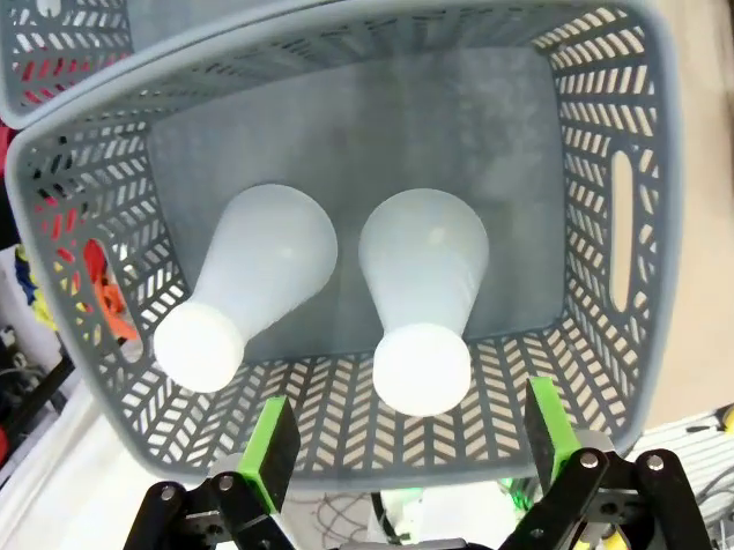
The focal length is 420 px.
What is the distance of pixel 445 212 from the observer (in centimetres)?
24.4

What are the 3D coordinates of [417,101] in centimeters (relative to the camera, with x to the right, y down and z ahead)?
(3.1, -10.7, 24.1)

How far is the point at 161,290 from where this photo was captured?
27.9 centimetres

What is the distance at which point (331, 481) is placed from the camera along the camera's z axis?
0.688 ft

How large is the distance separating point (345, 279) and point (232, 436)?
5.25 inches

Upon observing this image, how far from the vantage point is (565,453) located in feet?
0.321

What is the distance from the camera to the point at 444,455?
8.42 inches

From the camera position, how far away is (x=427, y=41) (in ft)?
0.638

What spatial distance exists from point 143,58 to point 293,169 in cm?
14.3

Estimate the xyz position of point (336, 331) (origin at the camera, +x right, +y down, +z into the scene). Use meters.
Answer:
(-0.023, 0.042, 0.313)

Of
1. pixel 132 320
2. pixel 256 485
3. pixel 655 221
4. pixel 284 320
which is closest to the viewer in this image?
pixel 256 485

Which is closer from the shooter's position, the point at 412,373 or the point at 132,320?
the point at 412,373

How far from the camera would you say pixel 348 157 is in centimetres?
26.0

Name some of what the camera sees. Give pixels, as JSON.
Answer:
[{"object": "grey mesh basket", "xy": [628, 229]}]

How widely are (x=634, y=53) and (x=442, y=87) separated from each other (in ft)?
0.417

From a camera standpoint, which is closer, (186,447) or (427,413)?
(427,413)

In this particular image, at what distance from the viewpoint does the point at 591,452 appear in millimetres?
95

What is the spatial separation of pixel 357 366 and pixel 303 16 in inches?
9.42
